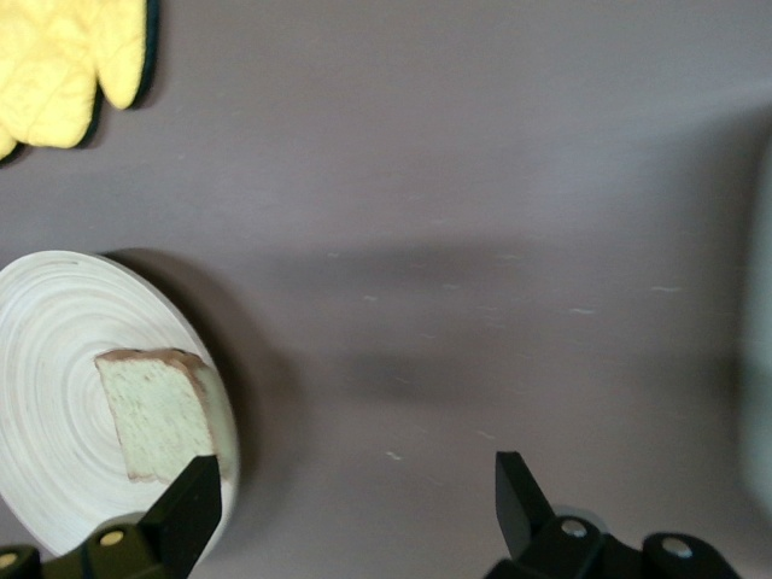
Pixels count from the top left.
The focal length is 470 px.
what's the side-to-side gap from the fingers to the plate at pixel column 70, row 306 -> Should be 267 mm left.
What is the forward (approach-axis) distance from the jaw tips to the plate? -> Close to 250 mm.
